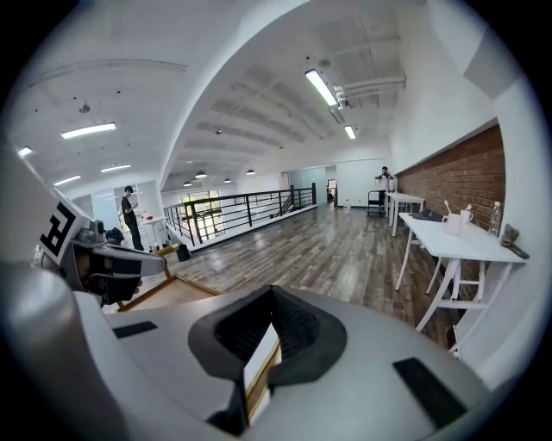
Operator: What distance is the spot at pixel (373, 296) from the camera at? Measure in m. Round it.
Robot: 0.93 m
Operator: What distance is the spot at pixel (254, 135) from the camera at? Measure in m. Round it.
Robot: 4.96 m
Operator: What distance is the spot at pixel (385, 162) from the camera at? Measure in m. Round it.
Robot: 3.75 m
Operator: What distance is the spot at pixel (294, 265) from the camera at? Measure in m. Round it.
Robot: 1.68 m
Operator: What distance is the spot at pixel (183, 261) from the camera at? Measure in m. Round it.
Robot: 2.01 m
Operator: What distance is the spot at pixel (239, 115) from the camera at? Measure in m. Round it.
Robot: 3.18 m
